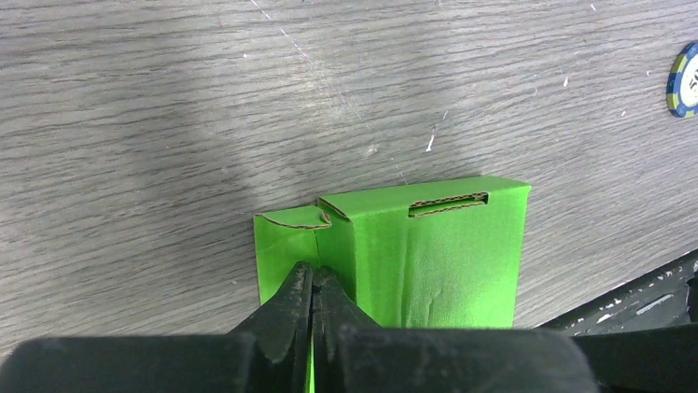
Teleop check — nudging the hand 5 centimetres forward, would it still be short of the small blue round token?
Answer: Yep
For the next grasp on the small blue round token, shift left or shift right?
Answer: Right, as far as I can tell.
